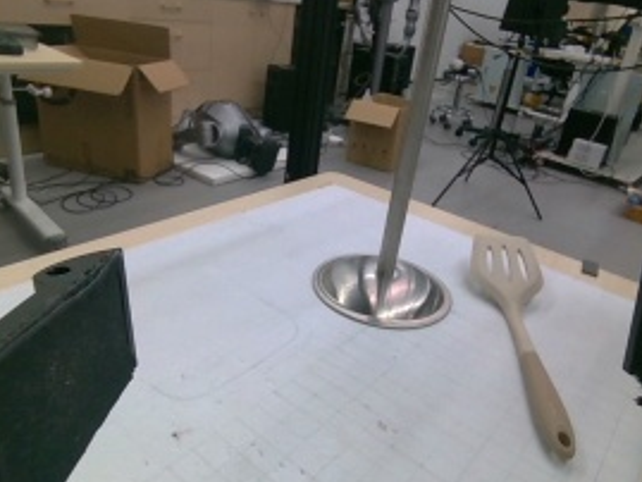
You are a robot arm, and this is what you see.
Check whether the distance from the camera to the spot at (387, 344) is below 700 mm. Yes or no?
Yes
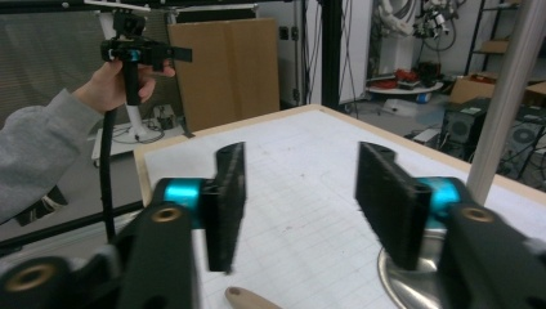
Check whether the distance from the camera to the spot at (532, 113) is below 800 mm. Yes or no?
No
